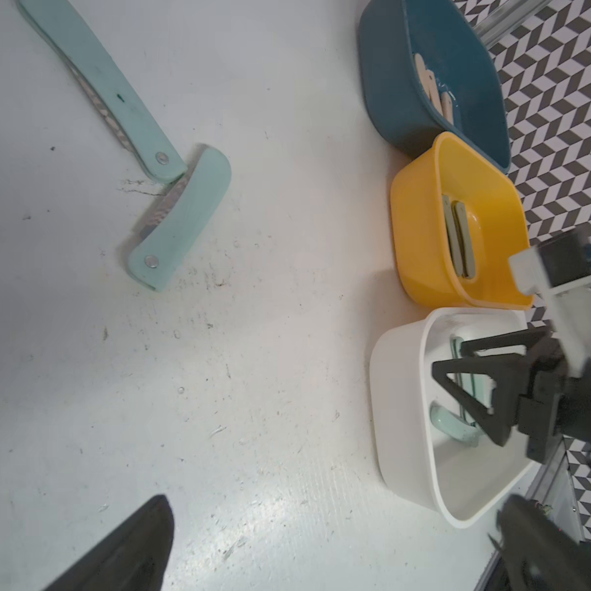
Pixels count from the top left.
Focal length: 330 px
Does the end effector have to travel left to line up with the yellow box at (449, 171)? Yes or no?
no
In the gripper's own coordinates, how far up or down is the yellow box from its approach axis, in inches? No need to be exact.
up 2 inches
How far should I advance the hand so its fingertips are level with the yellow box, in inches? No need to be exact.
roughly 15 inches
